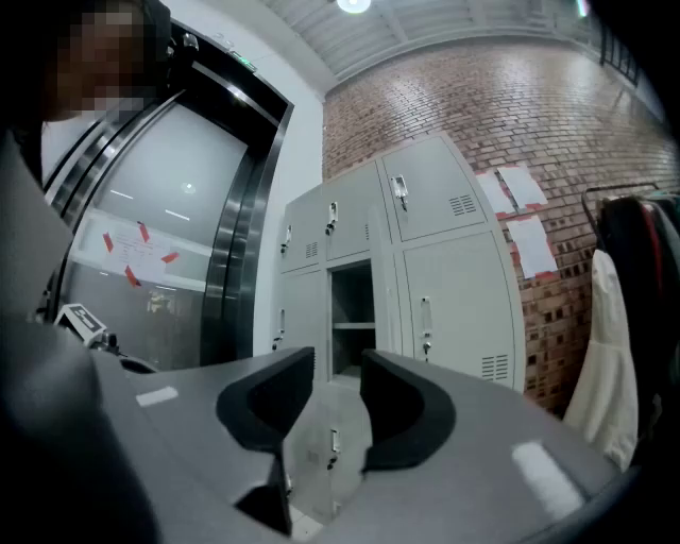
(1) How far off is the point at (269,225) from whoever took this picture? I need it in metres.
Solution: Approximately 0.838 metres.
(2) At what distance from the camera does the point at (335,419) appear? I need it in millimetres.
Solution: Roughly 432 millimetres.
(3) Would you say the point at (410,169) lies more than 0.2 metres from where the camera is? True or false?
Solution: True.
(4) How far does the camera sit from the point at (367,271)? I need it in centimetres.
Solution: The point at (367,271) sits about 63.0 centimetres away.
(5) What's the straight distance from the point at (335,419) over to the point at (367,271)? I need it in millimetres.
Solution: Roughly 557 millimetres.
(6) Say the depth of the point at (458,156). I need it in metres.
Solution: About 0.410 metres from the camera.
